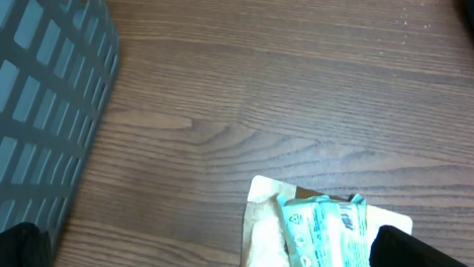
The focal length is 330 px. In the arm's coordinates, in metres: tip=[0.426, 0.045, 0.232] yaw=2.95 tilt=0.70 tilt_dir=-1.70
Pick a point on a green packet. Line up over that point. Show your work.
Green packet: pixel (324, 221)
Where the gripper would land: (214, 219)
Error right in the picture ≈ 0.097 m
Error up in the picture ≈ -0.001 m
Picture right, in the arm's axes = (cos(yaw), sin(yaw)) = (cos(2.95), sin(2.95)) = (-0.982, 0.190)
Picture up, in the arm's axes = (-sin(yaw), cos(yaw)) = (-0.190, -0.982)
Move = error right · picture right + error up · picture up = 0.097 · (-0.982, 0.190) + (-0.001) · (-0.190, -0.982) = (-0.095, 0.019) m
Goal = tip + move = (0.426, 0.045) + (-0.095, 0.019) = (0.331, 0.064) m
Distance to move = √((-0.095)² + 0.019²) = 0.097 m
Lined up already (within 0.02 m)? 0.097 ≥ 0.02, so no
